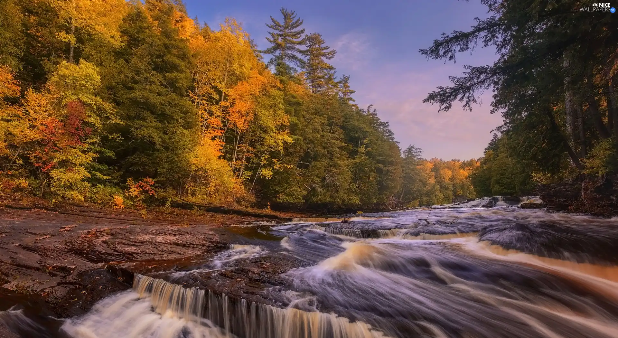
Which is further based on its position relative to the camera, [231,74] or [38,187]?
[231,74]

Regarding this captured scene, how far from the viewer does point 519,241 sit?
6.43 m

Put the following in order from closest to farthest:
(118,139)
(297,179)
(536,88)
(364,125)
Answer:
(536,88)
(118,139)
(297,179)
(364,125)

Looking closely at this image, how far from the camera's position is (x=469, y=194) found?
6250 centimetres

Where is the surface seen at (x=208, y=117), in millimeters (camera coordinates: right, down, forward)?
(-7110, -3617, 16625)

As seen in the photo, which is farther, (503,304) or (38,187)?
(38,187)

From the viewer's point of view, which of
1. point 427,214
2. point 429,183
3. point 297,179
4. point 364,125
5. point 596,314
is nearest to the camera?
point 596,314

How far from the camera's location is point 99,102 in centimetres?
1079

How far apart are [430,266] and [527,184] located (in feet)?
86.7

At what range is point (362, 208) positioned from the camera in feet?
97.8

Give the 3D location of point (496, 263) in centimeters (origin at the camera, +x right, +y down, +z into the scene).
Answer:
(447, 225, 562)

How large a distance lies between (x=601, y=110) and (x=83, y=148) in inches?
856

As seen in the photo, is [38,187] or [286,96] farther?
[286,96]

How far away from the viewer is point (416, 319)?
3.44 m

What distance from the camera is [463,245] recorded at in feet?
23.9

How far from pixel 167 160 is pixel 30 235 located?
314 inches

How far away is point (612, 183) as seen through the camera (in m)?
8.16

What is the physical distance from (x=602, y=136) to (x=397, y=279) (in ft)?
36.7

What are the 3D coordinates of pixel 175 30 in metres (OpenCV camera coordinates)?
(-8.07, -8.42, 14.30)

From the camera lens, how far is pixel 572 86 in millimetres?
7926

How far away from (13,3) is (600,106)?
25707mm

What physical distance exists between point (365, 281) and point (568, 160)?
13.9 meters

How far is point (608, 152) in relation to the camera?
25.3ft
